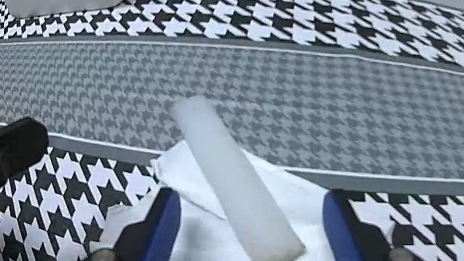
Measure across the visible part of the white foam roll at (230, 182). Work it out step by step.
Physical size ≈ 2.2 cm
Opposite edges: (214, 193), (254, 168)
Size in pixels = √((254 - 214)² + (193 - 168)²) = 47 px
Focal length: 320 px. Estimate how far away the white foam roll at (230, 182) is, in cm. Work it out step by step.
Distance from the camera = focal length · physical size / size in pixels = 320 · 2.2 / 47 = 15.0 cm
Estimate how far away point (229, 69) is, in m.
0.22
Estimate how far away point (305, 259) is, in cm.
11.8
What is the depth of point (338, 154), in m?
0.17
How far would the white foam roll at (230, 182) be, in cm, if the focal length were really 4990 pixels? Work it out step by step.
Distance from the camera = focal length · physical size / size in pixels = 4990 · 2.2 / 47 = 233.6 cm
